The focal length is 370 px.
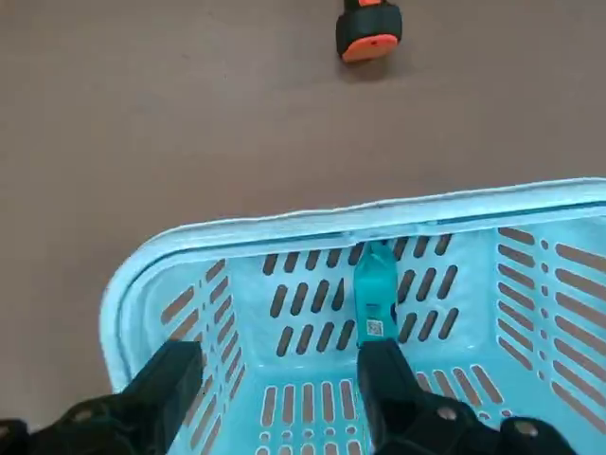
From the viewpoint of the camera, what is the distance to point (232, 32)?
1.075 feet

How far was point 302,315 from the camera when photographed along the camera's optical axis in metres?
0.386

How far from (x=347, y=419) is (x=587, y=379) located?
0.190 metres

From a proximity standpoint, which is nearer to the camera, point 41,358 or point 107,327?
point 107,327

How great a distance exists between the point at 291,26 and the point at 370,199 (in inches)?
6.85

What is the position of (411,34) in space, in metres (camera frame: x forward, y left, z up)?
(0.326, -0.095, 0.177)

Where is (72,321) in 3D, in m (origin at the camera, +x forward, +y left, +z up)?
(0.396, 0.254, -0.098)

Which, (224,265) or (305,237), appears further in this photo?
(224,265)

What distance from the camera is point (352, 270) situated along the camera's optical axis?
0.375 m

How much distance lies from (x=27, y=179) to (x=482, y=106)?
0.447 metres

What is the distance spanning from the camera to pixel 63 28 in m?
0.330

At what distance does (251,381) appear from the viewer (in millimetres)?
379

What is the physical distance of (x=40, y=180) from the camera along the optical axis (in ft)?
1.187

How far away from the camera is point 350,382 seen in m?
0.377

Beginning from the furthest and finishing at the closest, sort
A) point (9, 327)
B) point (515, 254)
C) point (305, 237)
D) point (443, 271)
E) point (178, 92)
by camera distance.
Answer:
point (9, 327)
point (443, 271)
point (178, 92)
point (515, 254)
point (305, 237)

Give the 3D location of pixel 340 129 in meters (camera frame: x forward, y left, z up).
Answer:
(0.346, -0.033, 0.096)

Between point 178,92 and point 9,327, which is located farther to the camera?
point 9,327

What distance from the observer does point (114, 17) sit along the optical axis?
32.7cm

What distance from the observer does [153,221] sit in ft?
1.209

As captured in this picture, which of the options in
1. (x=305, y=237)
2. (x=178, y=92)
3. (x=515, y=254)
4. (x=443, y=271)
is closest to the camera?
(x=305, y=237)

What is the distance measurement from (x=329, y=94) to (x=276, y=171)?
0.087 meters

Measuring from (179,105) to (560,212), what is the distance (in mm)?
314

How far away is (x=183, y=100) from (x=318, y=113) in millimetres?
127
